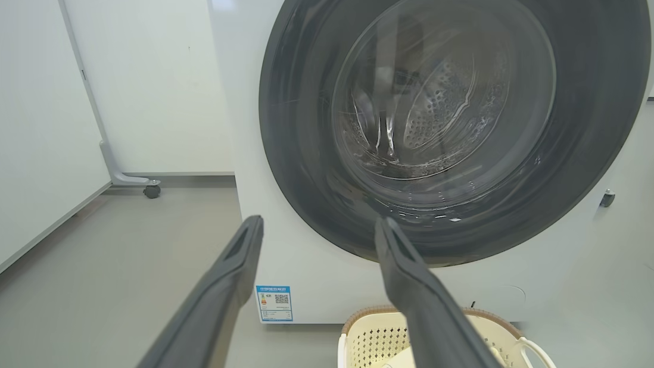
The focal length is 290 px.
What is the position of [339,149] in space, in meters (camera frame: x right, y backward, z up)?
(0.018, -0.422, 0.049)

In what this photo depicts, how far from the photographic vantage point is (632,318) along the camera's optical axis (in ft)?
2.067

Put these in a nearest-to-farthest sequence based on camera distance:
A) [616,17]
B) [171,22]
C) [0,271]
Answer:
[616,17] → [0,271] → [171,22]

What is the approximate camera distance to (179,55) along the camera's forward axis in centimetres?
90.1

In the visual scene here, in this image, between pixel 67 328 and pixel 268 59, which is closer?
pixel 268 59

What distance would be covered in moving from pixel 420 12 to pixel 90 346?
815 mm

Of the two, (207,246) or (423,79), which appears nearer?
(423,79)

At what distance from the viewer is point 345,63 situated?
36.9 centimetres

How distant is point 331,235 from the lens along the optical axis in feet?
1.462

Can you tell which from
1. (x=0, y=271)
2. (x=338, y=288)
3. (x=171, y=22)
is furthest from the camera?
(x=171, y=22)

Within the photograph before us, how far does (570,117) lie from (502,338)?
1.120ft

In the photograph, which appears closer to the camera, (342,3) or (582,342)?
(342,3)

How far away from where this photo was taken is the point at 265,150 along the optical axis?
39.0 centimetres

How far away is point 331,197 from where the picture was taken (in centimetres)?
42.6

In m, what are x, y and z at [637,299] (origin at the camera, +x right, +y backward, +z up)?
(0.727, -0.672, -0.271)

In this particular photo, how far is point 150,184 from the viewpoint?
1.070 metres

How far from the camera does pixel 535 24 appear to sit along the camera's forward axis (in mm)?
346

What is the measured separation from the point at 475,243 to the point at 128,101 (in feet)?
3.588

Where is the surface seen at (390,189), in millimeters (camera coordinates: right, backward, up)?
(99, -468, -8)

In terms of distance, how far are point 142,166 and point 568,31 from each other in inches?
48.13

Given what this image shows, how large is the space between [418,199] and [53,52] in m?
1.072

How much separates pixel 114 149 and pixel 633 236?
174.5 centimetres

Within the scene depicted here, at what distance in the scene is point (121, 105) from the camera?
0.967 meters
